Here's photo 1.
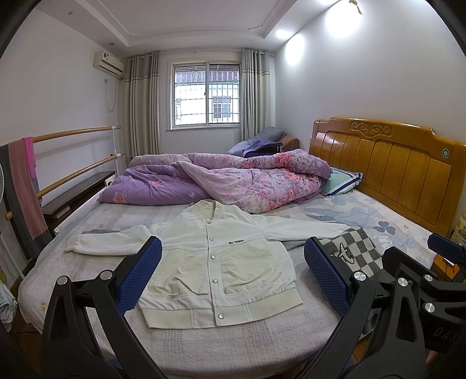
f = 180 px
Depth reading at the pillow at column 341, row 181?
112.9 cm
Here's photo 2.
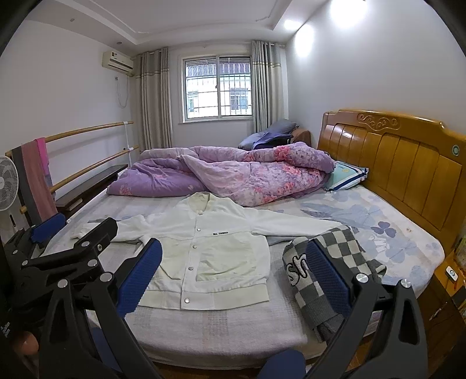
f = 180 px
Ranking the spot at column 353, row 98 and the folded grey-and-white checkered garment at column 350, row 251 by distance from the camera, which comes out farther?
the spot at column 353, row 98
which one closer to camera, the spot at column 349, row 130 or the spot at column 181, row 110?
the spot at column 349, row 130
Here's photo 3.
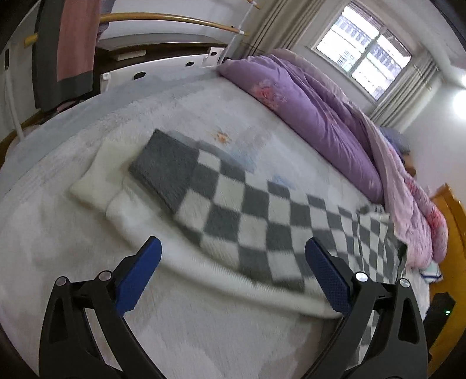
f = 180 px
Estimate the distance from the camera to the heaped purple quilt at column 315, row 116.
46.8 cm
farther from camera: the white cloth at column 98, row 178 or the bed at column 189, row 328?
the white cloth
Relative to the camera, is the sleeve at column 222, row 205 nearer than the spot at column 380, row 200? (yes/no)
yes
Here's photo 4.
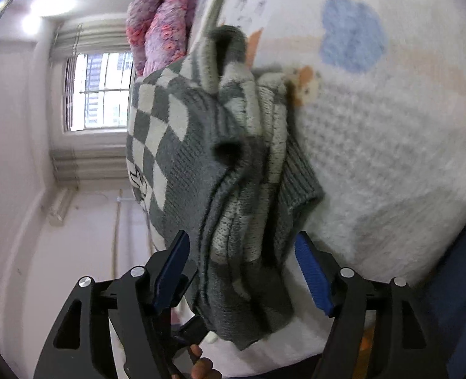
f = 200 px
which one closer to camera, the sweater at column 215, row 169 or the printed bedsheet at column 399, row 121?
the printed bedsheet
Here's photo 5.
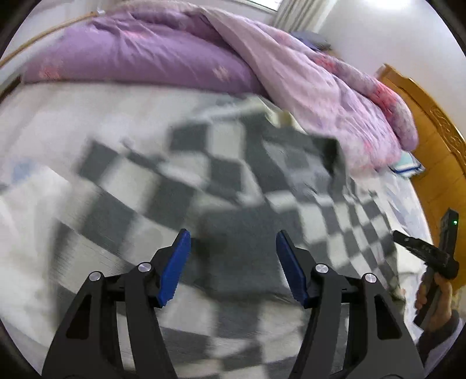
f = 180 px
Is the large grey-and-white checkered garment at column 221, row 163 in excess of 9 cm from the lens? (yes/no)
yes
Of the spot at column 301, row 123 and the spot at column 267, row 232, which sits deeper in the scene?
the spot at column 301, row 123
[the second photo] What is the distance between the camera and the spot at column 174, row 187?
105.8 cm
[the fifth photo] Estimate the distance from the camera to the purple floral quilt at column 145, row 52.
24.1 cm
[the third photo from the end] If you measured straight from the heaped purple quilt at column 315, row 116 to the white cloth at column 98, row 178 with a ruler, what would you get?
54.7 cm
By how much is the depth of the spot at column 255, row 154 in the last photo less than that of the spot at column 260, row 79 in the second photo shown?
253.6 cm
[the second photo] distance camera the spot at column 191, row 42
233.6 cm
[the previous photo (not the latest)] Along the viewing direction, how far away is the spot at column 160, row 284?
7.3 cm
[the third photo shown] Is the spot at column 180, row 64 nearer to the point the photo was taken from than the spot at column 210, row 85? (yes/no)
no
